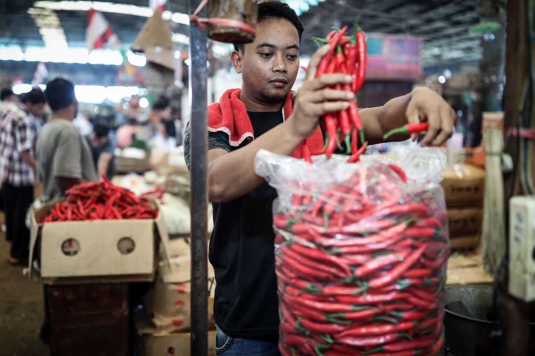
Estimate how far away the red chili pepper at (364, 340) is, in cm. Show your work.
Opposite edges: (337, 339), (400, 335)
Actual span ≈ 15.2 cm
Span in the image = √((400 − 337)² + (339 − 335)²) = 63 px
Focal length ≈ 420 px
Distance = focal length × actual span / span in the image = 420 × 15.2 / 63 = 101.3 cm
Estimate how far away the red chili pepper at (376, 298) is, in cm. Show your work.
Opposite edges: (336, 300), (409, 296)
Actual span ≈ 17.4 cm
Span in the image = √((409 − 336)² + (300 − 296)²) = 73 px
Distance = focal length × actual span / span in the image = 420 × 17.4 / 73 = 100.1 cm
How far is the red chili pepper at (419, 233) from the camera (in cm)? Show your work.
Opposite edges: (404, 232), (434, 233)
Actual span ≈ 7.4 cm
Span in the image = √((434 − 404)² + (233 − 232)²) = 30 px
Distance = focal length × actual span / span in the image = 420 × 7.4 / 30 = 103.6 cm
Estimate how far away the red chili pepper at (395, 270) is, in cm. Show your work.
Opposite edges: (370, 287), (425, 249)
Actual span ≈ 15.9 cm
Span in the image = √((425 − 370)² + (287 − 249)²) = 67 px
Distance = focal length × actual span / span in the image = 420 × 15.9 / 67 = 99.7 cm
